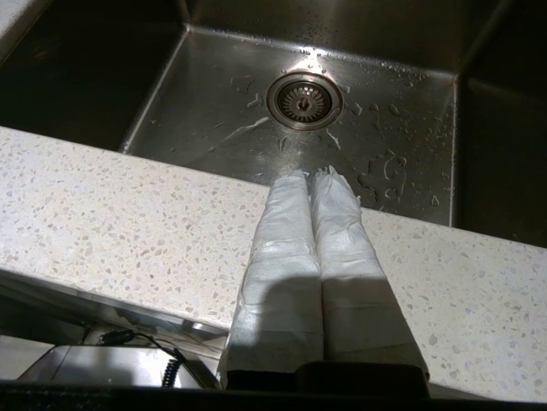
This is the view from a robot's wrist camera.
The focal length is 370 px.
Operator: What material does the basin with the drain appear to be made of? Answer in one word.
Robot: Metal
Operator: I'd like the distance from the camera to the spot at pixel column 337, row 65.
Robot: About 626 mm
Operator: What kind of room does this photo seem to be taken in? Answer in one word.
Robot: Kitchen
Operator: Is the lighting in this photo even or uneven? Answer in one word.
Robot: Uneven
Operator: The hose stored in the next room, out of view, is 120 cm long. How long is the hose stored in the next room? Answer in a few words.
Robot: 120 cm
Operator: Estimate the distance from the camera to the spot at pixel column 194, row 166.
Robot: About 534 mm
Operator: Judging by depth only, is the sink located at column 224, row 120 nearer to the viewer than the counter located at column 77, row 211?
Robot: No
